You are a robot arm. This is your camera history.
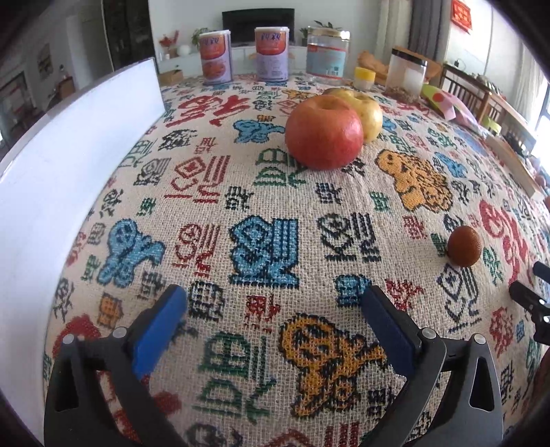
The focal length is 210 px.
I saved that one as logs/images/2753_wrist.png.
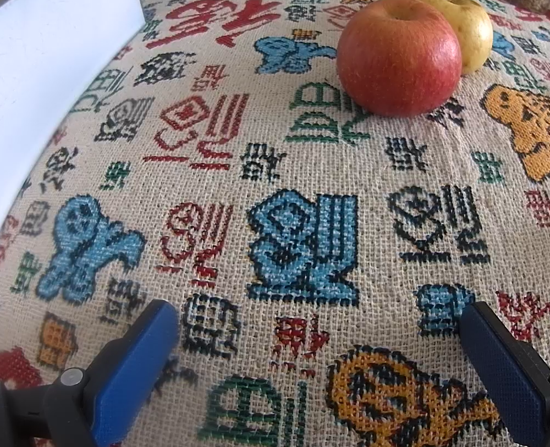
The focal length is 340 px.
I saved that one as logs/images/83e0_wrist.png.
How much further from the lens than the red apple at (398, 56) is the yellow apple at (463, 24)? My estimate is 2.4 cm.
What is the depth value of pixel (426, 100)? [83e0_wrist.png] Its depth is about 13.9 cm.
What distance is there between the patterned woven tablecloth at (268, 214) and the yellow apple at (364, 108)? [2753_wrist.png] approx 14.2 cm
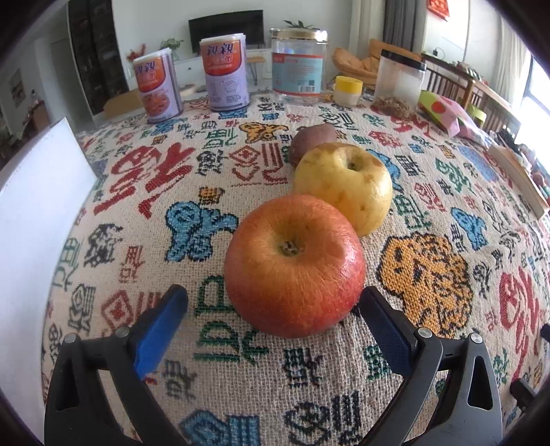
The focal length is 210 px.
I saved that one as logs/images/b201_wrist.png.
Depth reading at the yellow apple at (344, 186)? Maybe 10.7 cm.
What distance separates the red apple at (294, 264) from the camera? 7.4 cm or so.
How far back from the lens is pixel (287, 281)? About 7.1 cm.
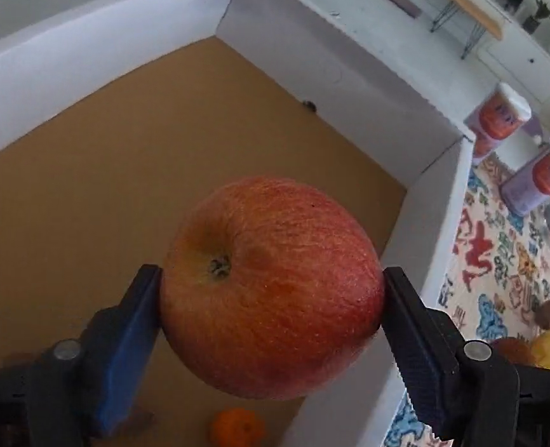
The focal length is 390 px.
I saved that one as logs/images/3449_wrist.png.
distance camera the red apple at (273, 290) Maybe 8.0 cm.
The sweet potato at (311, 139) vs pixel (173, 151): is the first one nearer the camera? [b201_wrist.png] Yes.
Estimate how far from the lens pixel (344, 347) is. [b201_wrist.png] 9.8 cm, roughly.
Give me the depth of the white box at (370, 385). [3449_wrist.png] 19.9 cm.
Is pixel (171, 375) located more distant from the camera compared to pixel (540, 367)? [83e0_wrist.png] Yes.
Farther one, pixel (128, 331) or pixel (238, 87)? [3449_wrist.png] Pixel (238, 87) lies farther out.
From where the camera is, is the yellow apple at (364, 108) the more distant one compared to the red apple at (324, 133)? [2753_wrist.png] Yes.
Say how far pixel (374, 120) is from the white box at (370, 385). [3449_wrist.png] Estimated: 27.2 cm.
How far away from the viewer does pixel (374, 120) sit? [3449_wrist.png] Roughly 38.3 cm.
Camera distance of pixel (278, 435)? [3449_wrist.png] It's 24.2 cm away.
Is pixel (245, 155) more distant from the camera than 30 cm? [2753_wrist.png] No.
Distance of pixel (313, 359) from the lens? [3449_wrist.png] About 8.3 cm.
